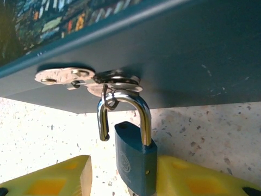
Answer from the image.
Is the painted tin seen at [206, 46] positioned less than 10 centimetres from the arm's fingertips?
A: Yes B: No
A: Yes
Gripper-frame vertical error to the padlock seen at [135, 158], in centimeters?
Up 0.8 centimetres.
